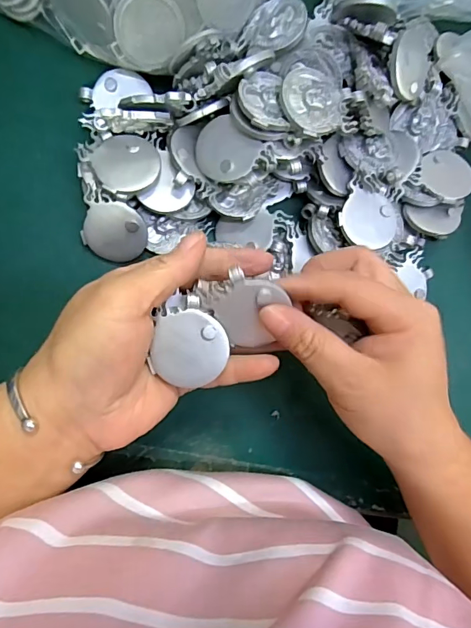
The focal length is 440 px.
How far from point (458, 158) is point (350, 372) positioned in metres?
0.20

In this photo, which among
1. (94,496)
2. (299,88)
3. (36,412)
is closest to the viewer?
(36,412)

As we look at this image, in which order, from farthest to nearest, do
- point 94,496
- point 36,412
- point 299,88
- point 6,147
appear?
point 6,147
point 299,88
point 94,496
point 36,412

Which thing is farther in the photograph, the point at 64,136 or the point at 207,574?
the point at 64,136

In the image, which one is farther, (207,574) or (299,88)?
(299,88)

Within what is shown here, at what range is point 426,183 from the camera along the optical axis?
0.30 m

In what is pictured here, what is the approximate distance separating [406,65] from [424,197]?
0.276 feet

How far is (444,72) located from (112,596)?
0.36 m

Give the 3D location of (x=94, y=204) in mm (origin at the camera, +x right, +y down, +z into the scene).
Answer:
(-86, -67, 268)

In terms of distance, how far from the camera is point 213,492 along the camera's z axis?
9.84 inches

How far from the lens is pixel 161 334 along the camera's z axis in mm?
220

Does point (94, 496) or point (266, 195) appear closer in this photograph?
point (94, 496)

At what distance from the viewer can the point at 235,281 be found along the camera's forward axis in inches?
8.60

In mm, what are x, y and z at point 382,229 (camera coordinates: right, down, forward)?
(97, -56, 291)

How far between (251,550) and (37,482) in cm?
10.3

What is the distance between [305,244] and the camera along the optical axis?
30.2 centimetres

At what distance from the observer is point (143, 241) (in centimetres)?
28.0

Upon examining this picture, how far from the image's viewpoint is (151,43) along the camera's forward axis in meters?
0.26

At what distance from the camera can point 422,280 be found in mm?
314

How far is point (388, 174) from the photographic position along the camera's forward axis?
289 mm

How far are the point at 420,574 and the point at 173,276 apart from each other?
183 mm

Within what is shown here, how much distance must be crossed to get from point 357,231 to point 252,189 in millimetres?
73

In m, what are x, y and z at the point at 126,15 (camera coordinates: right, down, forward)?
(-0.062, -0.170, 0.252)
